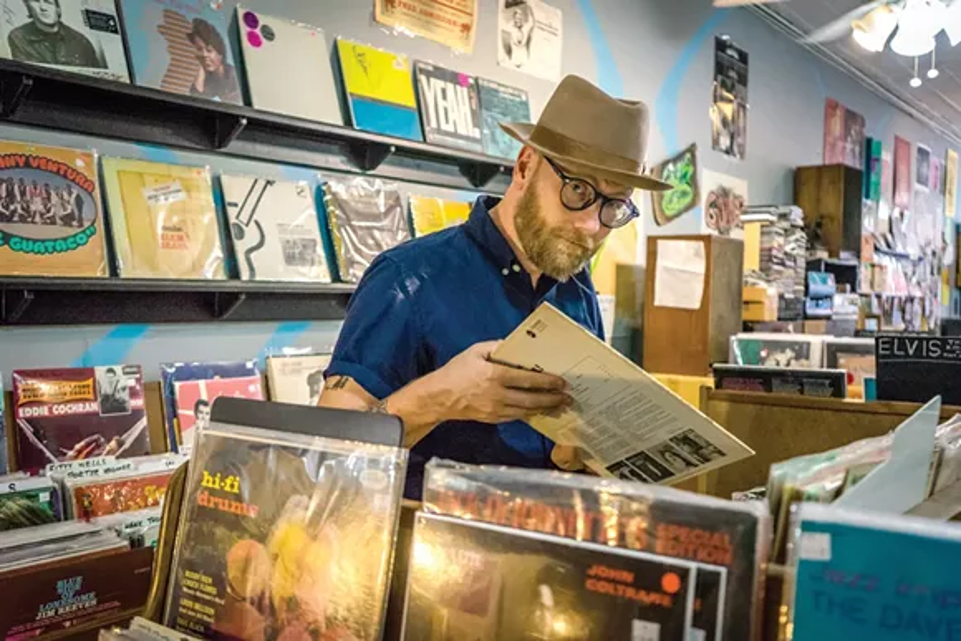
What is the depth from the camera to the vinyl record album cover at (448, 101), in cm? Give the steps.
Opposite edges: (415, 62), (482, 150)
Actual size parallel to the image plane ≈ 42.0 cm
Apparent size = √((482 − 415)² + (150 − 62)²) = 111 px
Focal length ≈ 820 px
Depth = focal length × actual size ÷ apparent size = 820 × 42.0 ÷ 111 = 310.3 cm
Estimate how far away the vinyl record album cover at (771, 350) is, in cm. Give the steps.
Opposite edges: (729, 348), (823, 351)
Actual size parallel to the image plane ≈ 36.9 cm
Apparent size = √((823 − 729)² + (351 − 348)²) = 94 px
Depth = focal length × actual size ÷ apparent size = 820 × 36.9 ÷ 94 = 321.9 cm
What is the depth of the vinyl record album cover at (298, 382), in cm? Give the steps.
Opposite edges: (266, 362), (329, 362)
Actual size parallel to the image plane ≈ 20.6 cm
Apparent size = 329 − 266 = 63 px
Depth = focal length × actual size ÷ apparent size = 820 × 20.6 ÷ 63 = 268.1 cm
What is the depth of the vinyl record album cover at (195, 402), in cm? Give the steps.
Opposite edges: (162, 399), (264, 399)
Actual size parallel to the image plane ≈ 29.9 cm
Apparent size = 264 − 162 = 102 px
Depth = focal length × actual size ÷ apparent size = 820 × 29.9 ÷ 102 = 240.4 cm
